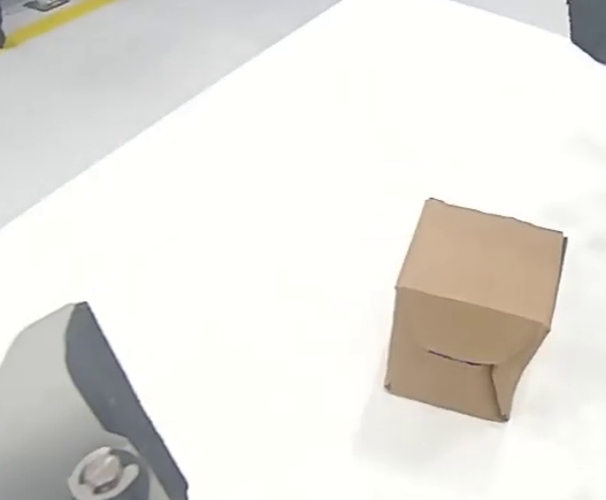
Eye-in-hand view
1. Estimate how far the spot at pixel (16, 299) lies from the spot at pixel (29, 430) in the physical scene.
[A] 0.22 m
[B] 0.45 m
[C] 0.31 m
C
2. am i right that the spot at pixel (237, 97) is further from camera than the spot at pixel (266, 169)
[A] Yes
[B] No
A
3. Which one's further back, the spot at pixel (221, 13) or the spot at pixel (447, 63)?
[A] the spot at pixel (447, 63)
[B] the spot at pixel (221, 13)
B
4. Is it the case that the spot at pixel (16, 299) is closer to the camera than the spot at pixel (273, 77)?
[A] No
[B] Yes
B
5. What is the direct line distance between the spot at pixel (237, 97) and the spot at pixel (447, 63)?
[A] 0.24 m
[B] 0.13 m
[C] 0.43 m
A
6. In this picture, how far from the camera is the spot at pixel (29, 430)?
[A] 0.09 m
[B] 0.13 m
A
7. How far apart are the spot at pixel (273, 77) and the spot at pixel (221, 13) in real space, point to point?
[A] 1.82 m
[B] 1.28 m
A
